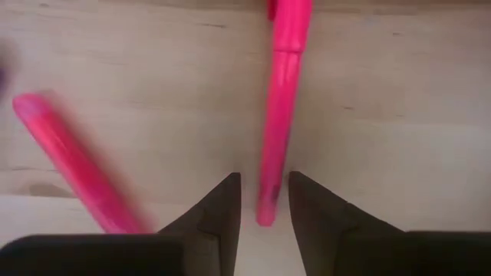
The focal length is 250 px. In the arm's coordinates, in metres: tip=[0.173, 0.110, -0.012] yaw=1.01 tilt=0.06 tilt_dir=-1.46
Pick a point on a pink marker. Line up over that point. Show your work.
Pink marker: pixel (104, 202)
Spot straight below the gripper: (267, 181)
Offset right in the image ≈ -0.070 m
Offset up in the image ≈ -0.007 m
Image right, in the arm's axes = (cos(yaw), sin(yaw)) = (cos(1.01), sin(1.01)) = (0.532, 0.847)
Image up, in the arm's axes = (-sin(yaw), cos(yaw)) = (-0.847, 0.532)
Move = offset right · image right + offset up · image up = -0.070 · (0.532, 0.847) + (-0.007) · (-0.847, 0.532) = (-0.031, -0.063) m
Goal = tip + move = (0.173, 0.110) + (-0.031, -0.063) = (0.142, 0.047) m
Distance to move = √((-0.031)² + (-0.063)²) = 0.070 m
Lined up before the move (within 0.02 m)? 0.070 ≥ 0.02, so no
